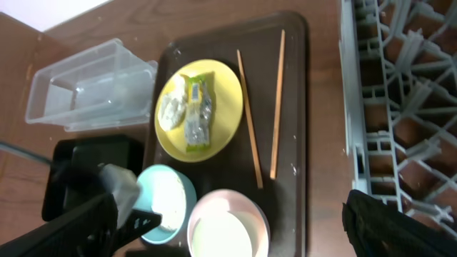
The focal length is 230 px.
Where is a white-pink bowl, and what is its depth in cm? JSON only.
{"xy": [224, 200], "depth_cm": 32.2}
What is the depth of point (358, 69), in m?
0.228
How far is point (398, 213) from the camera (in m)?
0.072
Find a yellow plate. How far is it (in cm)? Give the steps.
Location: (224, 88)
Opposite edges: (175, 158), (222, 63)
Apparent span = √((222 - 175)² + (158 - 63)²) = 106 px
True span ≈ 18.6 cm
Depth = focal length · true span / apparent span = 230 · 18.6 / 106 = 40.4 cm
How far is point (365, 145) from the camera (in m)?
0.211
